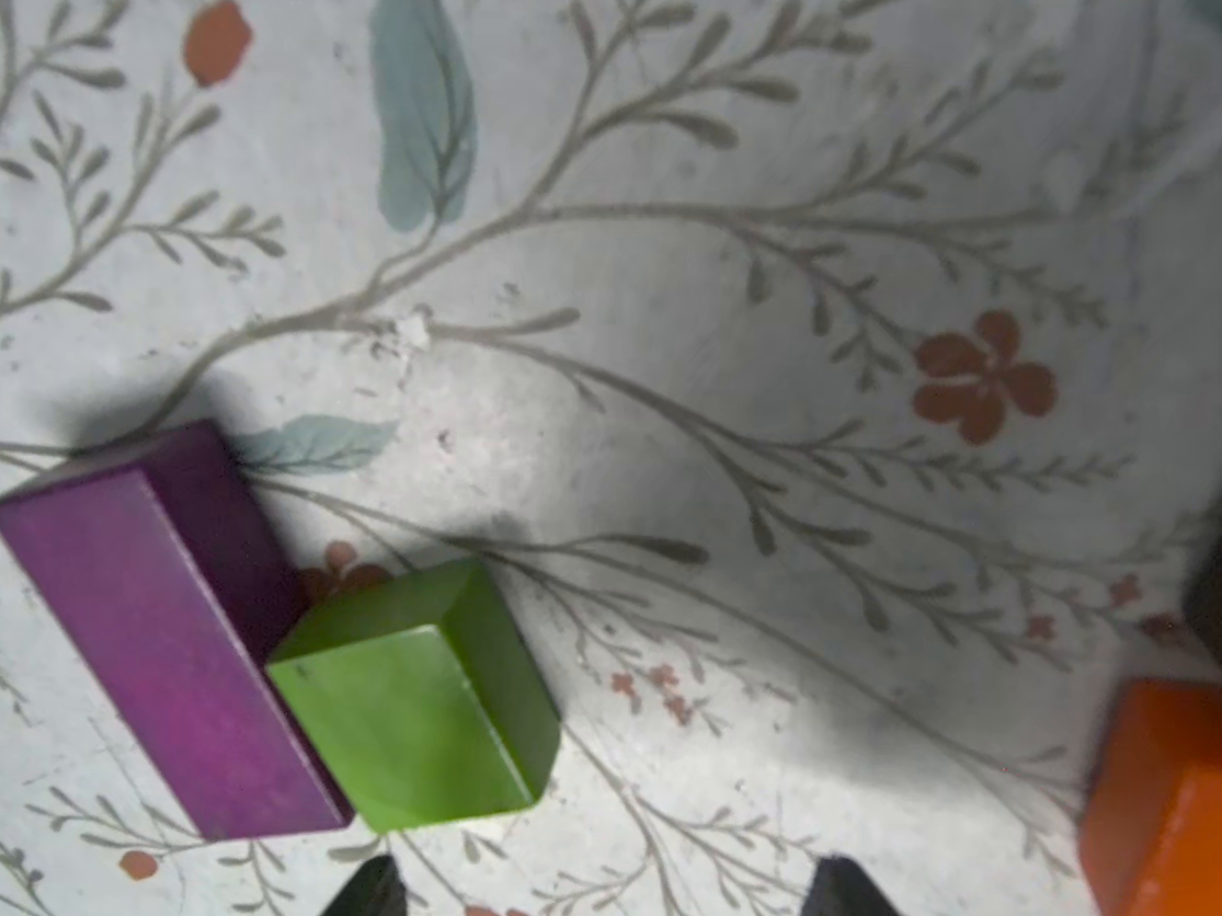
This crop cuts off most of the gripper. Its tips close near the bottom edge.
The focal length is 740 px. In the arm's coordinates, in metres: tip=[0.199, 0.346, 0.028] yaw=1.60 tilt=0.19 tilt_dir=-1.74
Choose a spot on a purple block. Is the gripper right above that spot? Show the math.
Purple block: at (140, 538)
Where the gripper would land: (648, 769)
Error right in the picture ≈ -0.064 m
Error up in the picture ≈ 0.040 m
Picture right, in the arm's axes = (cos(yaw), sin(yaw)) = (cos(1.60), sin(1.60)) = (-0.029, 1.000)
Picture up, in the arm's axes = (-sin(yaw), cos(yaw)) = (-1.000, -0.029)
Move = error right × picture right + error up × picture up = -0.064 × (-0.029, 1.000) + 0.040 × (-1.000, -0.029) = (-0.038, -0.065) m
Target = tip + move = (0.199, 0.346) + (-0.038, -0.065) = (0.161, 0.281) m
Length of the move = √((-0.038)² + (-0.065)²) = 0.075 m
Lined up (within 0.02 m)? 0.075 ≥ 0.02, so no
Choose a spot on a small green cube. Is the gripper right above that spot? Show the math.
Small green cube: at (403, 671)
Where the gripper would land: (648, 769)
Error right in the picture ≈ -0.030 m
Error up in the picture ≈ 0.025 m
Picture right, in the arm's axes = (cos(yaw), sin(yaw)) = (cos(1.60), sin(1.60)) = (-0.029, 1.000)
Picture up, in the arm's axes = (-sin(yaw), cos(yaw)) = (-1.000, -0.029)
Move = error right × picture right + error up × picture up = -0.030 × (-0.029, 1.000) + 0.025 × (-1.000, -0.029) = (-0.024, -0.031) m
Target = tip + move = (0.199, 0.346) + (-0.024, -0.031) = (0.175, 0.315) m
Length of the move = √((-0.024)² + (-0.031)²) = 0.039 m
Lined up (within 0.02 m)? 0.039 ≥ 0.02, so no
